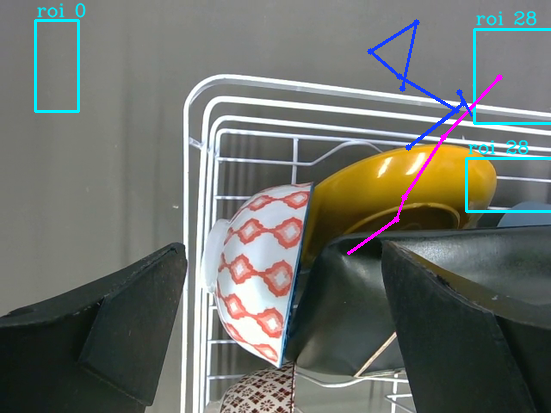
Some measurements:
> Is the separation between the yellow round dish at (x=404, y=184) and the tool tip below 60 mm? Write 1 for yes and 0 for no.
0
